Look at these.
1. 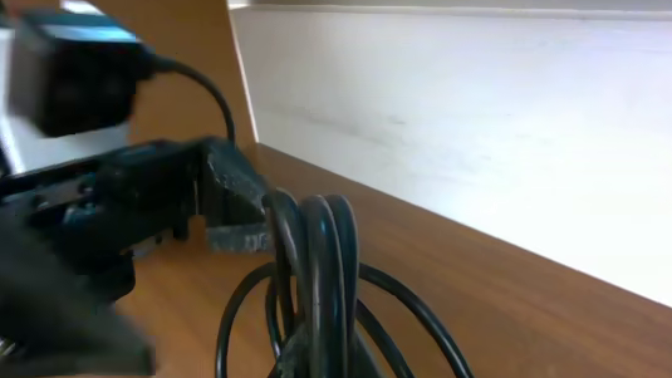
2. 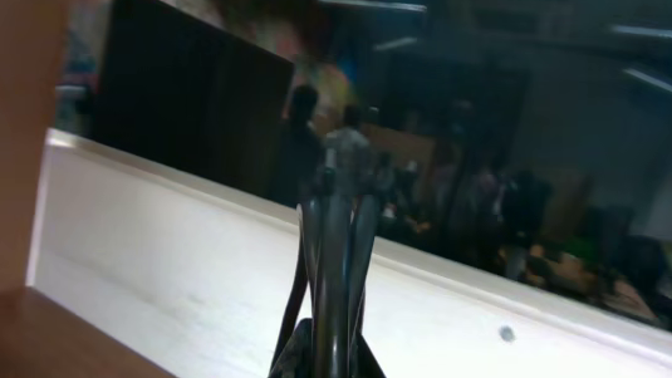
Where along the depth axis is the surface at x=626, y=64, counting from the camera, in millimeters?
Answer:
603 mm.
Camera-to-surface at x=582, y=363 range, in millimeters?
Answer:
516 mm.
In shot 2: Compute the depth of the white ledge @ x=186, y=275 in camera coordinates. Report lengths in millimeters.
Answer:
782 mm.
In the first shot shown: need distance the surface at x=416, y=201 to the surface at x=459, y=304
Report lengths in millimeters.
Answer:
271 mm.
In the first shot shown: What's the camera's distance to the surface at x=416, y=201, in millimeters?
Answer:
825 mm.
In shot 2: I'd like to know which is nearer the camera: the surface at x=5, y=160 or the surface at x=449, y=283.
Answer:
The surface at x=449, y=283.
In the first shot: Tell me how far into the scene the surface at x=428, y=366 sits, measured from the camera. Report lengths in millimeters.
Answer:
516 mm.
